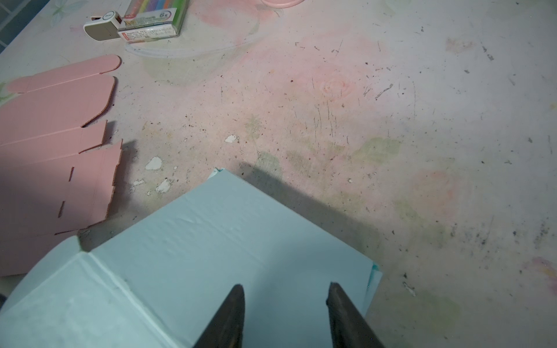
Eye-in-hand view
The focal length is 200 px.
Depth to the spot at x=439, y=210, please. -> 7.1in
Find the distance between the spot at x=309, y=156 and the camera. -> 8.6in
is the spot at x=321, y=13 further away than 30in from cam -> no
